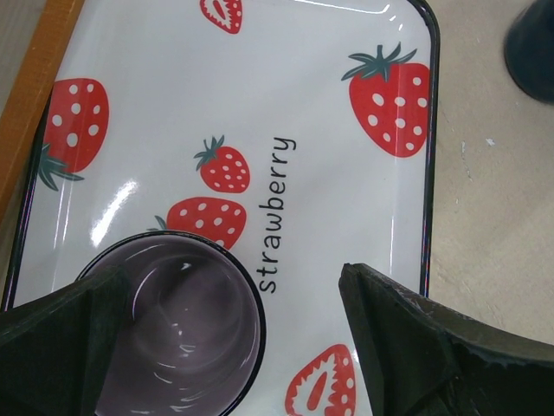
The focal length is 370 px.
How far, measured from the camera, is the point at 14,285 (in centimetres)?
22.1

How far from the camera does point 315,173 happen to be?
26.3 centimetres

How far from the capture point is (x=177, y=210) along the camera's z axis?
24.9cm

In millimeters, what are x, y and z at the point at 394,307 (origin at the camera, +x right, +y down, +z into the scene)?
(32, 27, 104)

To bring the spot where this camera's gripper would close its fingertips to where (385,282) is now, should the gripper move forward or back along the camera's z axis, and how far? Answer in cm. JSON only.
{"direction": "back", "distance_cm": 2.9}

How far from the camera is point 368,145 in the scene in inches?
10.60

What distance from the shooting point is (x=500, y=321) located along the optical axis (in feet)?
0.875

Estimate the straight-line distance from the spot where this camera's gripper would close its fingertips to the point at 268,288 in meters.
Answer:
0.106

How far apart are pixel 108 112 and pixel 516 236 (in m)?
0.304

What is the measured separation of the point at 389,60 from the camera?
0.279 metres

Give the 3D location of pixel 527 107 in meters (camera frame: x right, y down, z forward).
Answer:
(0.190, -0.076, 0.292)

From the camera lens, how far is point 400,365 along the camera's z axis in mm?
100

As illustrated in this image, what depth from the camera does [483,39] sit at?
29.5 centimetres

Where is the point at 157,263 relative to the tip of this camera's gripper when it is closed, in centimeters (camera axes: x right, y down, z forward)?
(-5.2, 0.5, 6.2)

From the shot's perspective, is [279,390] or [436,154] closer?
[279,390]

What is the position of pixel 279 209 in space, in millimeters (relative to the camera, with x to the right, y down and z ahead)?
(1, 1, 257)

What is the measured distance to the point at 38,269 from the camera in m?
0.228

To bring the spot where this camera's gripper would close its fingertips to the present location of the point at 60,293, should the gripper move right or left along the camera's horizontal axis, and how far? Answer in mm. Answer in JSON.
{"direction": "left", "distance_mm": 47}

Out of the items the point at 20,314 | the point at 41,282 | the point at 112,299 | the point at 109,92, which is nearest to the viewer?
the point at 20,314

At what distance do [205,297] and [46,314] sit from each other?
13.2 cm

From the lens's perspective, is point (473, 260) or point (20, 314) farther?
point (473, 260)

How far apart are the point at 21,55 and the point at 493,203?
14.00 inches

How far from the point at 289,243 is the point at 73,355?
16.8 cm

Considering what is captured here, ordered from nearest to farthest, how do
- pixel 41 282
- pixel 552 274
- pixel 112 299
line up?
pixel 112 299, pixel 41 282, pixel 552 274

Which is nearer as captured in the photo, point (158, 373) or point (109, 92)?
point (158, 373)

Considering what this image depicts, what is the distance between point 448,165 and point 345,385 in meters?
0.171
